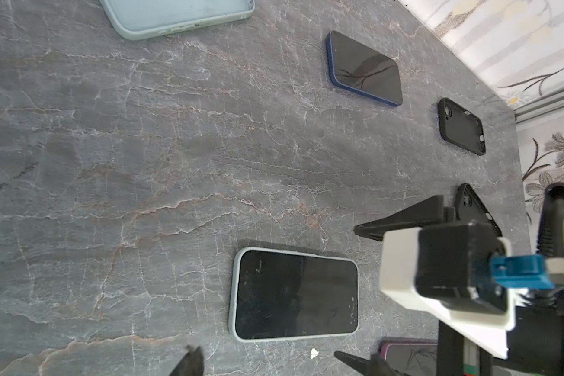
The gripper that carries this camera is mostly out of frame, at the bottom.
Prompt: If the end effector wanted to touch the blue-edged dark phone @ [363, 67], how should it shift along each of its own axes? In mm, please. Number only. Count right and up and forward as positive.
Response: [114, 61, 376]

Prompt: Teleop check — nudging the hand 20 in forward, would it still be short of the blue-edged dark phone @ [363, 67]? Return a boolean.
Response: False

